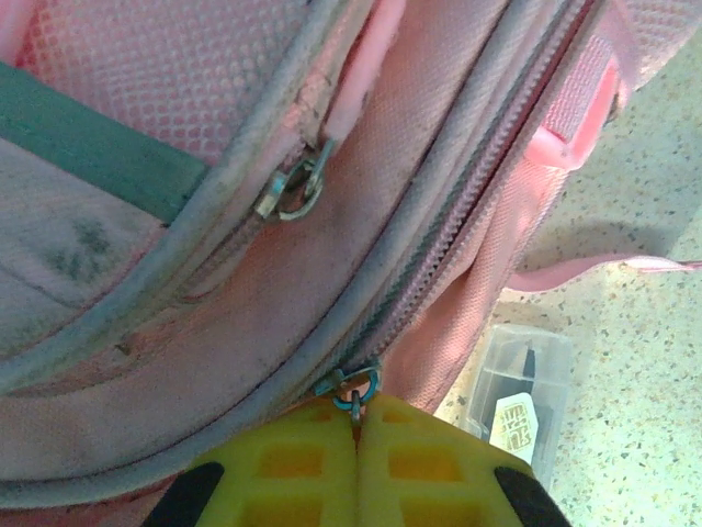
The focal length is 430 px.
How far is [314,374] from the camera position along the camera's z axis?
8.5 centimetres

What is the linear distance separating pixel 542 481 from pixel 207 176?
0.703ft

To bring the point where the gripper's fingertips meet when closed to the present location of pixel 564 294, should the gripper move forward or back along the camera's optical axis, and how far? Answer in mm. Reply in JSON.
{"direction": "forward", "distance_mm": 120}

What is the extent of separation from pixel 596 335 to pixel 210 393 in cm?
20.2

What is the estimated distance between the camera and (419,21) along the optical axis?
0.250ft

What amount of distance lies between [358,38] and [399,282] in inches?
1.77

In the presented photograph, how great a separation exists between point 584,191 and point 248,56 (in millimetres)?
200

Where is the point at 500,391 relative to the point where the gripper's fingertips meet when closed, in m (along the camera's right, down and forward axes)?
(0.066, 0.023, 0.097)

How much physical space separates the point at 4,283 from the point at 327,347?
0.06m

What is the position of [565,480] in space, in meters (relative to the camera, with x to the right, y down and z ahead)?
(0.108, 0.110, 0.214)

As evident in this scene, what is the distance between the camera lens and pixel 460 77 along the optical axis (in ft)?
0.25

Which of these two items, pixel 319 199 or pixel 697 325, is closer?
pixel 319 199

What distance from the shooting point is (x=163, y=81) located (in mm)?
68

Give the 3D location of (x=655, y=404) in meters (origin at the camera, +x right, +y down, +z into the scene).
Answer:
(0.161, 0.075, 0.223)

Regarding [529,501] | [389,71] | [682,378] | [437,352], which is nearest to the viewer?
[529,501]

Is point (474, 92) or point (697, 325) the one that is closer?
point (474, 92)

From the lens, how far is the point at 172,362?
3.35 inches

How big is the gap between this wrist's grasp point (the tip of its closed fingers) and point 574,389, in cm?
16.8

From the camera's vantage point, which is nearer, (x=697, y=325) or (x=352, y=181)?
(x=352, y=181)

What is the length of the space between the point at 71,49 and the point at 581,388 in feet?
0.79

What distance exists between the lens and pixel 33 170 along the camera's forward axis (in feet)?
0.22

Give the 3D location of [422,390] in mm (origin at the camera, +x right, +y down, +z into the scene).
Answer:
(18, 32, 108)

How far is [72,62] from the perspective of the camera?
0.07 m

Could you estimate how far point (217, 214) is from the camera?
0.07 meters

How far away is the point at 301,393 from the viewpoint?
85 millimetres

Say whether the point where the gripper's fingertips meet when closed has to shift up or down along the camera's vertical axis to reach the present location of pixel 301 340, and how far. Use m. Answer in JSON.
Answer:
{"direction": "up", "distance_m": 0.019}

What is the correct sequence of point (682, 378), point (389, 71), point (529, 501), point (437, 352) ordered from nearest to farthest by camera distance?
point (529, 501), point (389, 71), point (437, 352), point (682, 378)
